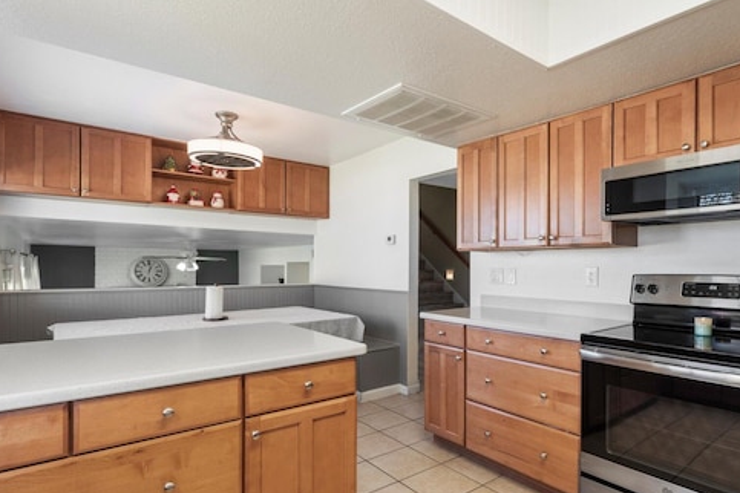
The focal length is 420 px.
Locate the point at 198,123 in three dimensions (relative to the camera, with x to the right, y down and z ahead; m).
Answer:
(-1.44, -1.04, 3.85)

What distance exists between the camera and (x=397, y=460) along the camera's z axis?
8.52ft

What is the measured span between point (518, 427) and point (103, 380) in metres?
1.92

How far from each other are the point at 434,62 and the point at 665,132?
3.89ft

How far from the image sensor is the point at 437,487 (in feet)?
7.33

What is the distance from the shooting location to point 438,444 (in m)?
2.77

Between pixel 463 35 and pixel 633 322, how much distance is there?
1688 millimetres

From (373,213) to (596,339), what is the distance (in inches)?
119

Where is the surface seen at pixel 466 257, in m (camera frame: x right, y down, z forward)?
(1.55, 0.20, 6.47)

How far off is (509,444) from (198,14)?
8.10 ft

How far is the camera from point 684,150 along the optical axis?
1.87 meters

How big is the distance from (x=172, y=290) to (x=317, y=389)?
3.33 m

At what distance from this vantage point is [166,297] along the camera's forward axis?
173 inches

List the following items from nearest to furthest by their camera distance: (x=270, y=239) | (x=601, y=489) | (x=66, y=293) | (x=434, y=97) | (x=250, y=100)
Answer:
1. (x=601, y=489)
2. (x=434, y=97)
3. (x=250, y=100)
4. (x=66, y=293)
5. (x=270, y=239)

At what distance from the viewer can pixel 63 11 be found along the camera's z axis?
169 centimetres

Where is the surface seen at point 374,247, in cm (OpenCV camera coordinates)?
(7, 2, 447)

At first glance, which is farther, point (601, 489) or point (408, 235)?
point (408, 235)

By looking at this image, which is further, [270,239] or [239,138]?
[270,239]

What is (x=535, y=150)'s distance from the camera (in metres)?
2.56

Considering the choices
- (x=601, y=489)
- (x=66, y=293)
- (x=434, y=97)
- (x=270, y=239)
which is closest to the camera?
(x=601, y=489)

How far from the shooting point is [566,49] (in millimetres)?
1829

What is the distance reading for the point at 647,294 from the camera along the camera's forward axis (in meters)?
2.09

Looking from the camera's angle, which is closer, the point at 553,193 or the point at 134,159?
the point at 553,193
